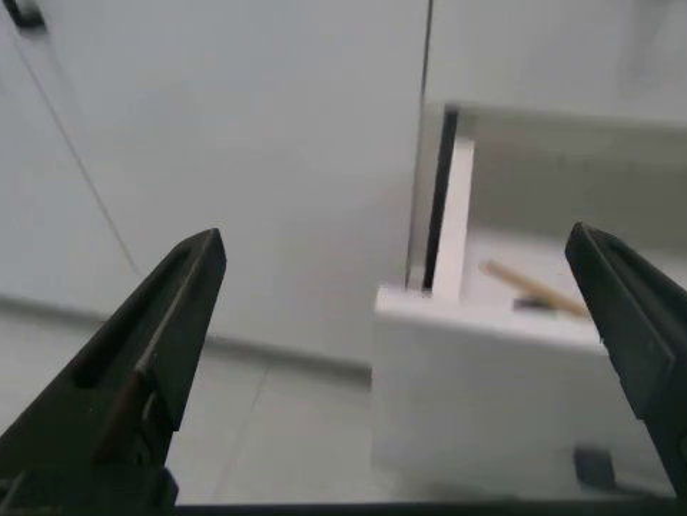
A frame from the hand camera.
What distance is the can located at <399, 414> from the camera at? Measure in metres. Not visible? Then just say 'absent'.
Answer:
absent
Which object lies further away from the lens, the spot at <327, 214> or the spot at <354, 383>?
Answer:
The spot at <354, 383>.
What is the depth value of the open drawer located at <508, 344>? Measure in metres. Not visible? Then just say 'absent'.
Answer:
0.240 meters or so.
